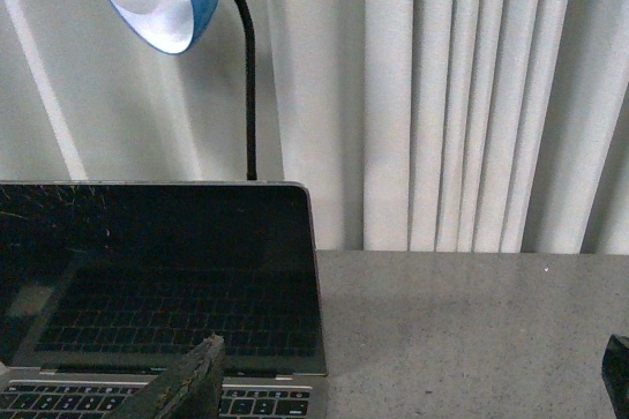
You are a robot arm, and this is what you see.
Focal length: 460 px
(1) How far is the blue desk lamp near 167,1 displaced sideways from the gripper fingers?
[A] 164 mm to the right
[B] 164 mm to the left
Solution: [B]
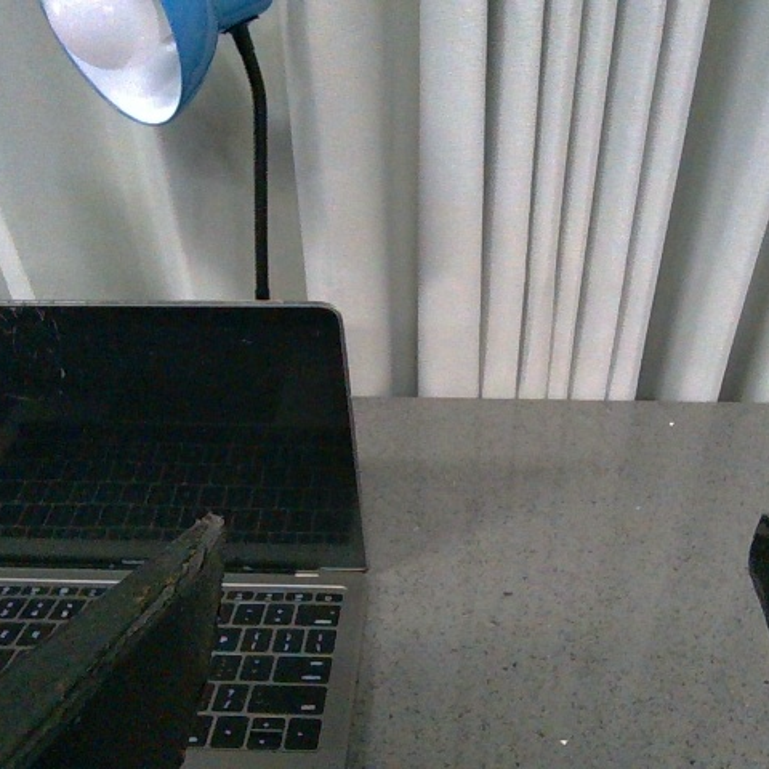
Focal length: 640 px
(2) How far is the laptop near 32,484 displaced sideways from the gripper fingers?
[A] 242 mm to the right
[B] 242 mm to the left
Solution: [B]
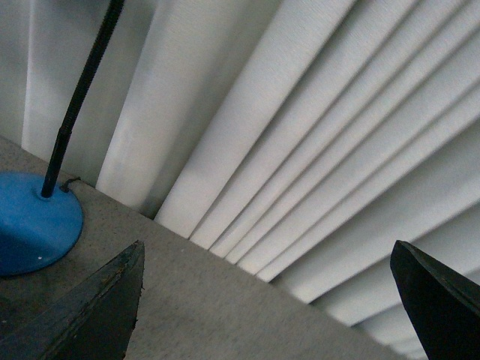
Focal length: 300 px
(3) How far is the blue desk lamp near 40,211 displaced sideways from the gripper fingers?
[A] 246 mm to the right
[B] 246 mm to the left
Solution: [B]
